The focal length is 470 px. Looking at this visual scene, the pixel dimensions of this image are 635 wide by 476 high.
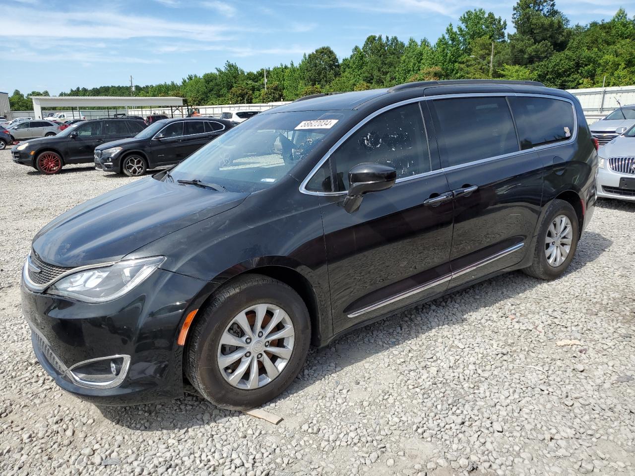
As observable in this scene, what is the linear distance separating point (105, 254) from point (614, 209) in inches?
322

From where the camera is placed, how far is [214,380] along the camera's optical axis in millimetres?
2670

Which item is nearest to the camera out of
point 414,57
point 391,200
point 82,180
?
point 391,200

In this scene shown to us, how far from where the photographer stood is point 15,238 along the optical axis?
7145 mm

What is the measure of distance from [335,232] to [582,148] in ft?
10.4

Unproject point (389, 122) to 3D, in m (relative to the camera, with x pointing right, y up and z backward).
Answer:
(0.52, 0.84, -3.44)

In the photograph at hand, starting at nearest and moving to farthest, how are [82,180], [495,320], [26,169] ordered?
[495,320] < [82,180] < [26,169]

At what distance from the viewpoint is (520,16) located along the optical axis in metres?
63.9

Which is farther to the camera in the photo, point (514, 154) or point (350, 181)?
point (514, 154)

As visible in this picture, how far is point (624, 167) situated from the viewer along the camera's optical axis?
774 centimetres

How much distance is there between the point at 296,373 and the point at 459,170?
1.98 metres

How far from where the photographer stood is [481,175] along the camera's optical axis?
3.81m

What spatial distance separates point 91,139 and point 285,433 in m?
15.7

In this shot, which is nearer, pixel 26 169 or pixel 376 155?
pixel 376 155

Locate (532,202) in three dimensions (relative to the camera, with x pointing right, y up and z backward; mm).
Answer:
(1916, 321, -4234)

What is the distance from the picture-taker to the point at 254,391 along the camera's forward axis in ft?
9.32

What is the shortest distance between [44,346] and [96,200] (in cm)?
135

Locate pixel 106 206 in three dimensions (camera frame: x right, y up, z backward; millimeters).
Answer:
(-1499, 228, -3375)

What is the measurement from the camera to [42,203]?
1003cm

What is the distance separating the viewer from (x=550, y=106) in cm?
462

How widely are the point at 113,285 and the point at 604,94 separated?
1373 inches

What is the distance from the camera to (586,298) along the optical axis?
14.2 feet

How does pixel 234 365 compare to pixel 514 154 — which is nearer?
pixel 234 365
